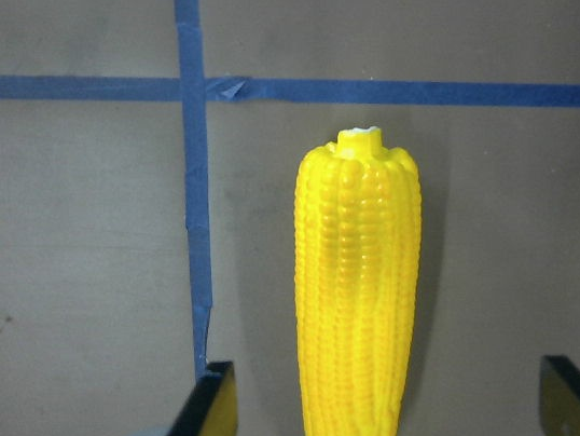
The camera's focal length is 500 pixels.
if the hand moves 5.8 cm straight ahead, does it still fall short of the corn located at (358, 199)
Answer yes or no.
no
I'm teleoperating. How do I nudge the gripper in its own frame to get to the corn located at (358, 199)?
left by 0.8 cm, up by 5.2 cm and forward by 2.7 cm
